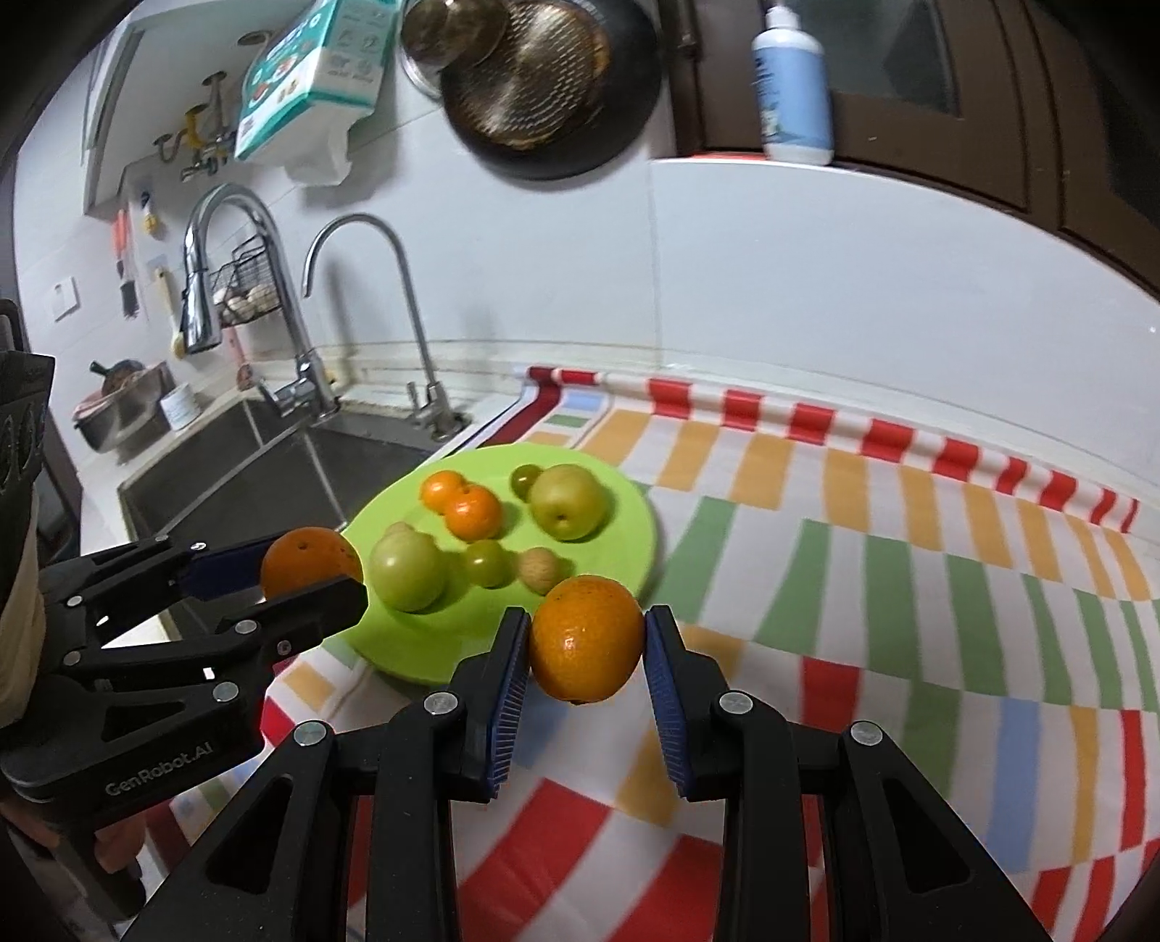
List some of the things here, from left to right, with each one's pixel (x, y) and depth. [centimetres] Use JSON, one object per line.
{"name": "stainless steel sink", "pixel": [251, 472], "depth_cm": 49.5}
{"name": "green plate", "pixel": [426, 646], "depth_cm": 22.5}
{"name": "chrome faucet", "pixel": [436, 414], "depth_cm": 45.6}
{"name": "small green fruit", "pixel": [486, 565], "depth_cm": 25.8}
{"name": "small green fruit", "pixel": [522, 479], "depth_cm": 32.1}

